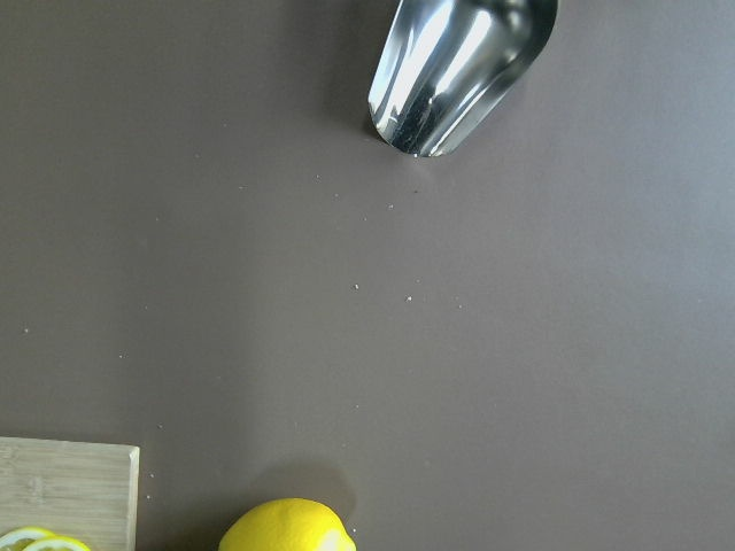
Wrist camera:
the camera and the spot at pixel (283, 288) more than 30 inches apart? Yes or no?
no
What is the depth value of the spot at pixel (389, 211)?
15.0 inches
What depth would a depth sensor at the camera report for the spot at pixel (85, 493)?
14.3 inches
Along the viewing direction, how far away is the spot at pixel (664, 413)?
16.0 inches
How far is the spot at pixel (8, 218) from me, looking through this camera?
14.2 inches
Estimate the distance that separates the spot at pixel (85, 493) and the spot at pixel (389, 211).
11.3 inches
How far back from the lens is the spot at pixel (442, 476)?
15.6 inches
